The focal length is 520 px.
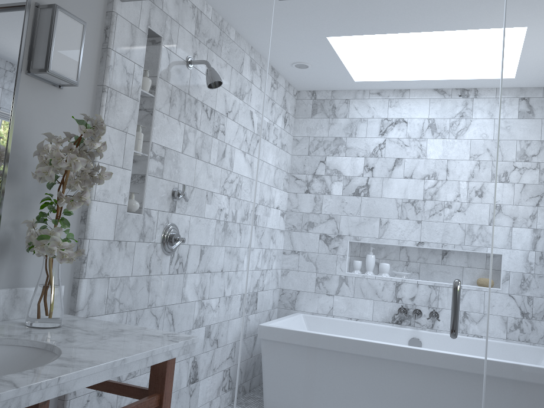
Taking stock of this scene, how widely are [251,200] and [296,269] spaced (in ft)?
3.12

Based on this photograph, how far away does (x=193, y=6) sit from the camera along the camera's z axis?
21.0ft

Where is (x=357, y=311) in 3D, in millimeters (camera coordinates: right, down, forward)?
(922, 1156, 5618)

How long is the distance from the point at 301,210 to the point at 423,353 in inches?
94.3

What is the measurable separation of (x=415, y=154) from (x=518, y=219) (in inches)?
54.6

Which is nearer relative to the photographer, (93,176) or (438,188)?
(93,176)

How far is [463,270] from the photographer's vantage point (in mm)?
5656

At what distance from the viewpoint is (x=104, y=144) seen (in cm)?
176

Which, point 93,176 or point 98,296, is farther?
point 98,296

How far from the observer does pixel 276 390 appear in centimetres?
484

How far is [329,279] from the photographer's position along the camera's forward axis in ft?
19.3

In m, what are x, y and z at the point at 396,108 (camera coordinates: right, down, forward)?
(1.60, -1.23, 6.66)

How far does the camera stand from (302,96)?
23.4 ft

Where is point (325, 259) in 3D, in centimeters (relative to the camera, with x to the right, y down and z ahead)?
(61, 64, 600)

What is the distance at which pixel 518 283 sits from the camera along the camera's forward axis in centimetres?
541

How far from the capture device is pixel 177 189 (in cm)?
541

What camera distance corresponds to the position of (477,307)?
17.6 ft

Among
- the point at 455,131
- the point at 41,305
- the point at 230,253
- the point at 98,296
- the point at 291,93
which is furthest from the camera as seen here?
the point at 291,93

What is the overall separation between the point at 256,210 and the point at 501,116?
10.4 feet

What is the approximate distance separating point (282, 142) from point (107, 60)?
4.56m

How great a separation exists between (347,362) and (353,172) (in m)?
2.52

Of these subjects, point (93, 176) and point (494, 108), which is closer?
point (93, 176)

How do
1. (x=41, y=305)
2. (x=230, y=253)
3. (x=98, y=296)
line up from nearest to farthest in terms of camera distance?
(x=41, y=305)
(x=98, y=296)
(x=230, y=253)
